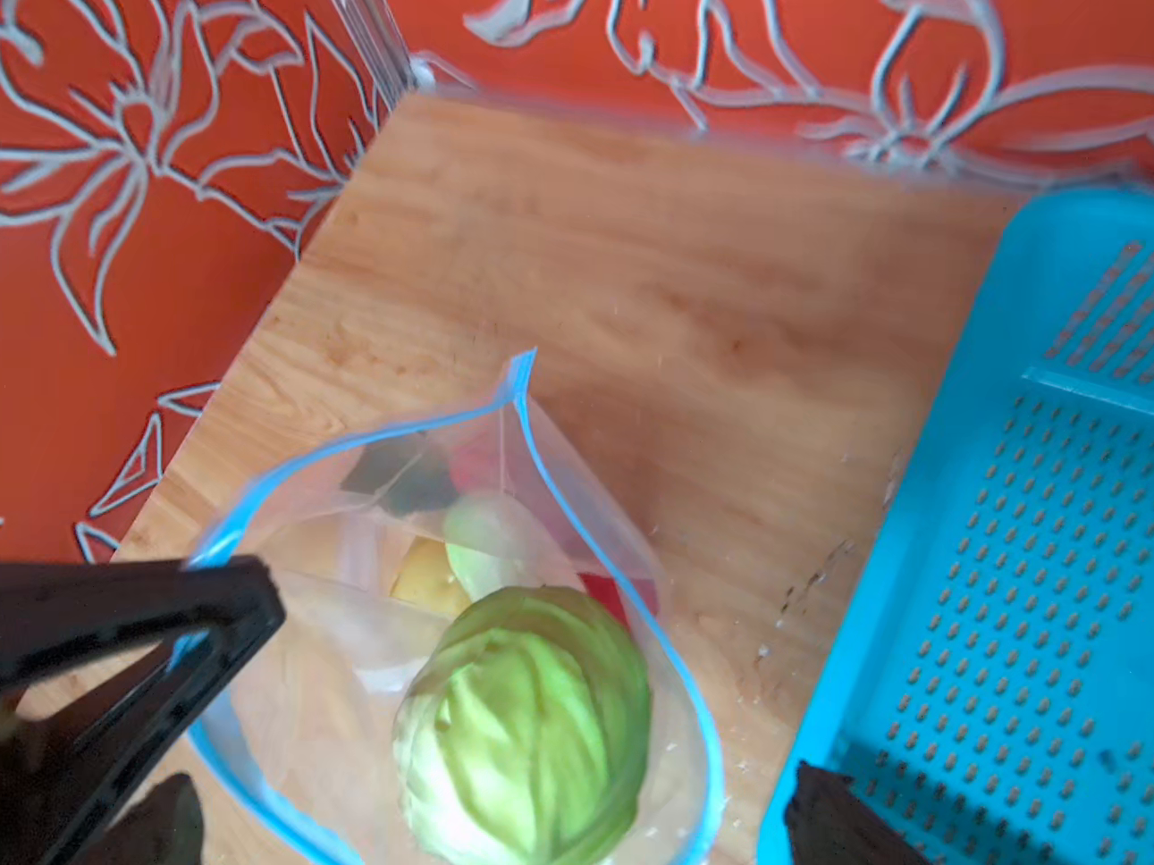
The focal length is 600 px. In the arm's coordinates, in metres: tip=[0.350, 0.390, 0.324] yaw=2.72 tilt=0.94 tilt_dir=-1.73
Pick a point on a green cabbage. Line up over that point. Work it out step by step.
Green cabbage: pixel (519, 741)
Spot straight below the gripper: (608, 773)
Offset right in the picture: about -0.024 m
Offset up in the picture: about 0.008 m
Picture right, in the arm's axes = (cos(yaw), sin(yaw)) = (cos(2.72), sin(2.72)) = (-0.912, 0.409)
Picture up, in the arm's axes = (-sin(yaw), cos(yaw)) = (-0.409, -0.912)
Move = offset right * picture right + offset up * picture up = -0.024 * (-0.912, 0.409) + 0.008 * (-0.409, -0.912) = (0.019, -0.017) m
New position = tip + move = (0.350, 0.390) + (0.019, -0.017) = (0.369, 0.373) m
Distance to move = sqrt(0.019^2 + (-0.017)^2) = 0.025 m
Lined up before moving (within 0.02 m)? 0.025 >= 0.02, so no
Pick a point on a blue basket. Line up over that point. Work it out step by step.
Blue basket: pixel (1091, 704)
Spot straight below the gripper: (608, 773)
Offset right in the picture: about 0.214 m
Offset up in the picture: about 0.022 m
Picture right, in the arm's axes = (cos(yaw), sin(yaw)) = (cos(2.72), sin(2.72)) = (-0.912, 0.409)
Picture up, in the arm's axes = (-sin(yaw), cos(yaw)) = (-0.409, -0.912)
Move = offset right * picture right + offset up * picture up = 0.214 * (-0.912, 0.409) + 0.022 * (-0.409, -0.912) = (-0.204, 0.067) m
New position = tip + move = (0.350, 0.390) + (-0.204, 0.067) = (0.146, 0.457) m
Distance to move = sqrt((-0.204)^2 + 0.067^2) = 0.215 m
Lined up before moving (within 0.02 m)? 0.215 >= 0.02, so no
